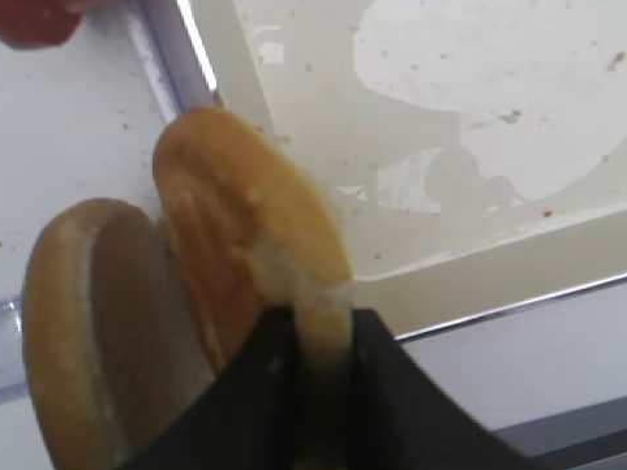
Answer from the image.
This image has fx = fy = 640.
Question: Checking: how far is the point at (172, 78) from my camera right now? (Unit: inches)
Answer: 7.5 inches

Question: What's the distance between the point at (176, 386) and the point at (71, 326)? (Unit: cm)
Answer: 4.5 centimeters

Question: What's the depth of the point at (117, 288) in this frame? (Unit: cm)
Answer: 14.5 centimeters

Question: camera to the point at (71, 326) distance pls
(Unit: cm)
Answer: 12.5 centimeters

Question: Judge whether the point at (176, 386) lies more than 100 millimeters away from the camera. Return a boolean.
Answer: true

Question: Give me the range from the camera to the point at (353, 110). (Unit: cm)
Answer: 19.1 centimeters

